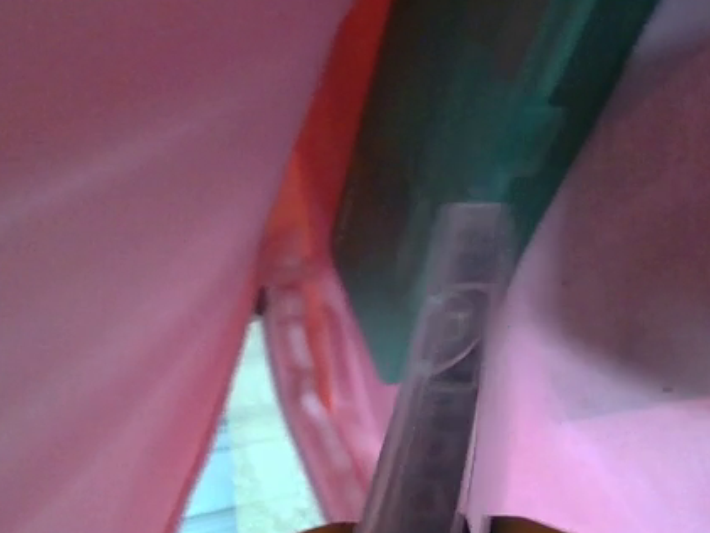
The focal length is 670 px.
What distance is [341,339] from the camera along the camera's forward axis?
0.785 feet

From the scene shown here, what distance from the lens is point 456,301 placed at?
0.10 meters

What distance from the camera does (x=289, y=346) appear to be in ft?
0.81

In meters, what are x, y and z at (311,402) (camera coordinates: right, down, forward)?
(-0.016, 0.050, 0.242)

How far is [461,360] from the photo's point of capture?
89mm

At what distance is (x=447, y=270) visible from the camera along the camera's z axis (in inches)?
4.16

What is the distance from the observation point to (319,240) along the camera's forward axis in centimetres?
24.4

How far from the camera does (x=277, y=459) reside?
1.806 feet

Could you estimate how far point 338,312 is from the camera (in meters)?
0.24

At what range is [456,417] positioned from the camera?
81 mm
